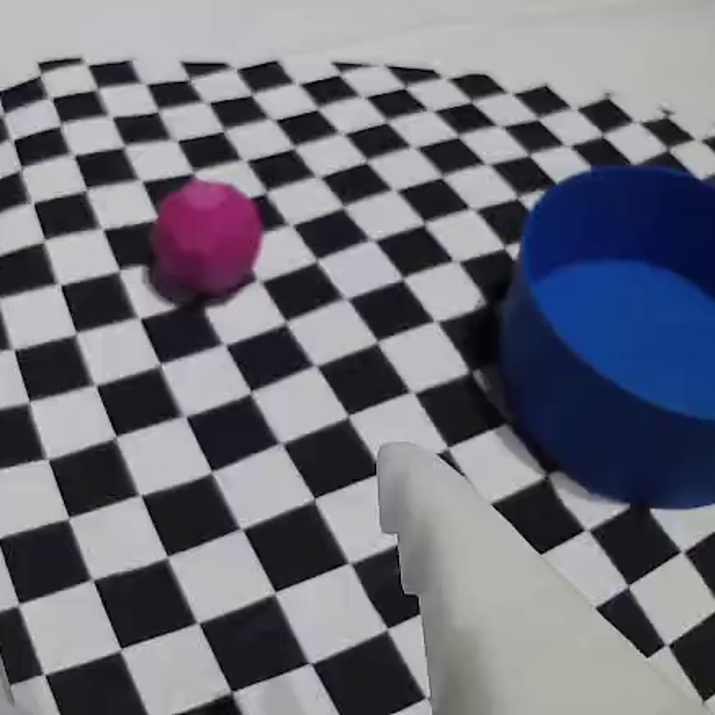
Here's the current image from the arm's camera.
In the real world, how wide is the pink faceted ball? 3.1 centimeters
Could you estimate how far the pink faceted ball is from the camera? 25.8 centimeters
